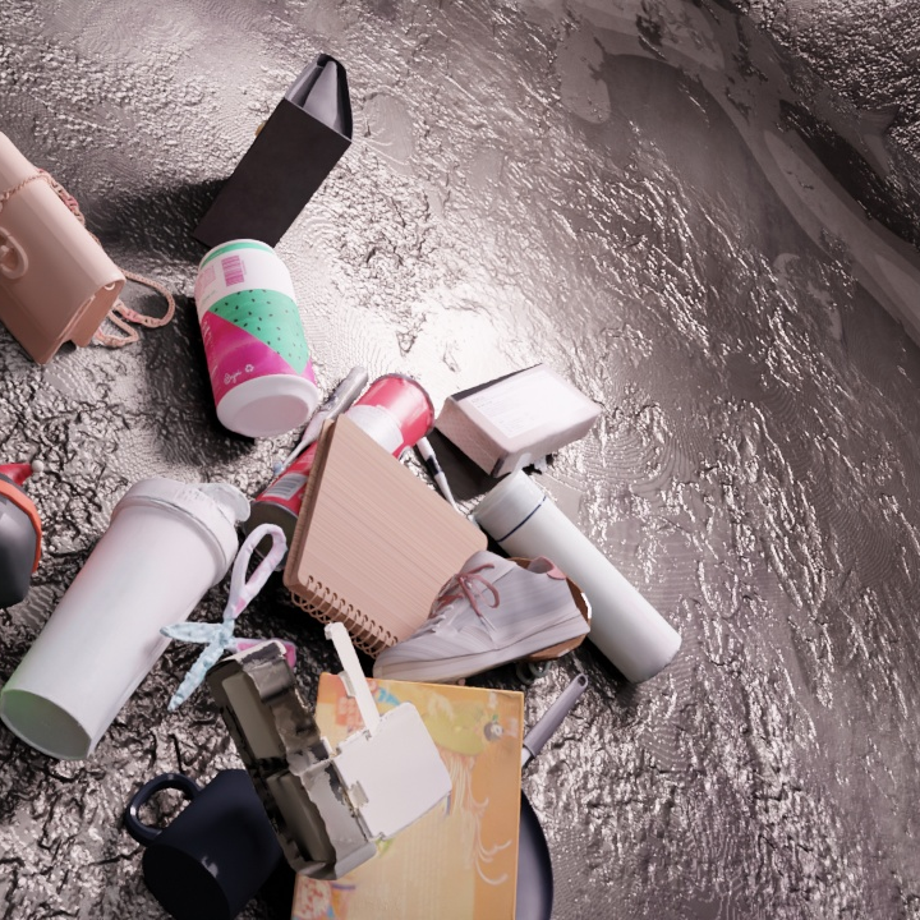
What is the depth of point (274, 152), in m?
1.113
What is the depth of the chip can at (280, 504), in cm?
102.3
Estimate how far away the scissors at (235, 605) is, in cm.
84.9
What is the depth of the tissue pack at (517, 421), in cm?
121.7
